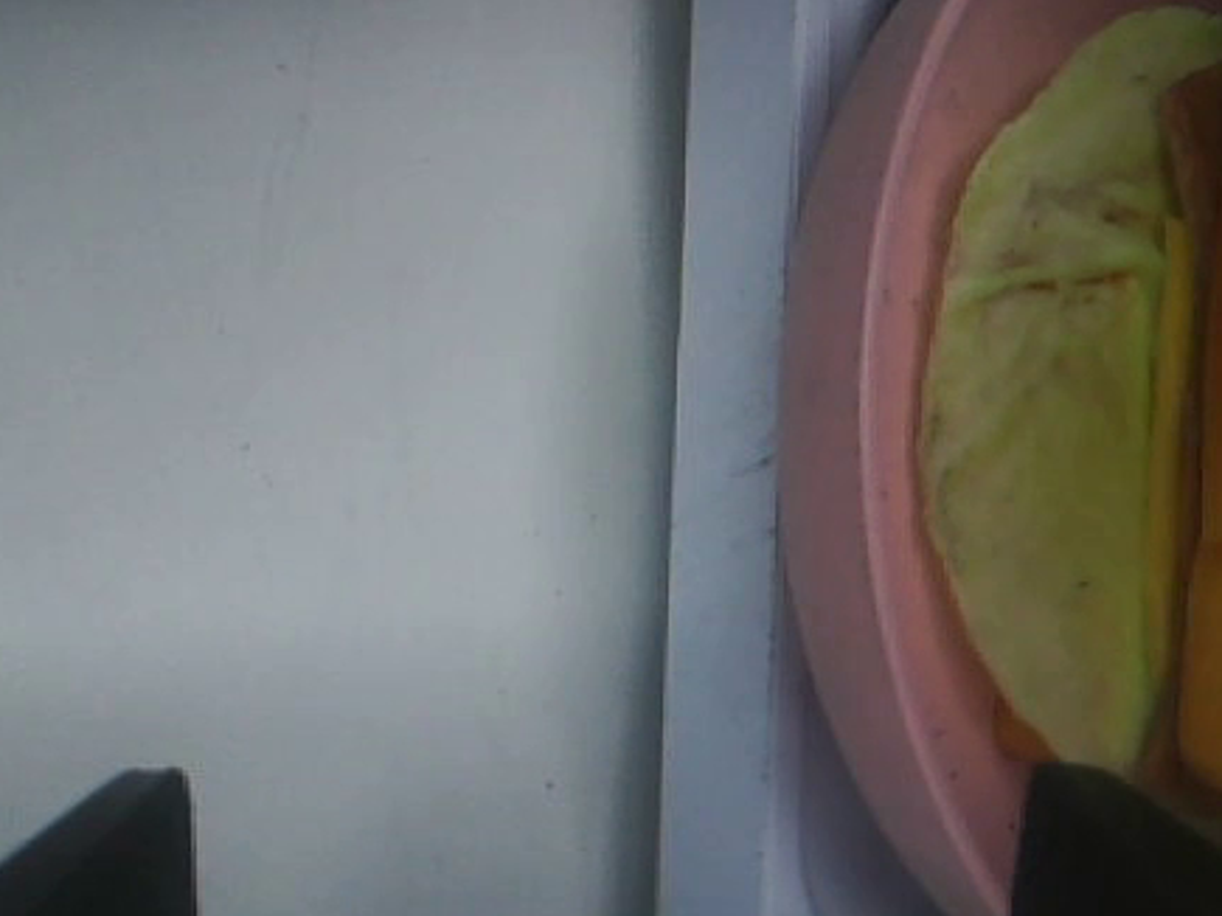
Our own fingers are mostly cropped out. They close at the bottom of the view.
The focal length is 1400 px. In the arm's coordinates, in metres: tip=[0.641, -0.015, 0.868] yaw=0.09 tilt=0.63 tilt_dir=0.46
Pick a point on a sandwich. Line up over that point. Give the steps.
Sandwich: at (1172, 448)
Going straight down, the gripper lands at: (150, 603)
Error right in the image ~ 0.147 m
Error up in the image ~ 0.024 m
Image right, in the arm's axes = (cos(yaw), sin(yaw)) = (cos(0.09), sin(0.09)) = (0.996, 0.090)
Image up, in the arm's axes = (-sin(yaw), cos(yaw)) = (-0.090, 0.996)
Move = error right * image right + error up * image up = 0.147 * (0.996, 0.090) + 0.024 * (-0.090, 0.996) = (0.144, 0.037) m
Target = tip + move = (0.641, -0.015) + (0.144, 0.037) = (0.785, 0.022) m
Length of the move = sqrt(0.144**2 + 0.037**2) = 0.149 m
Lined up before the move (within 0.02 m)? 0.149 >= 0.02, so no
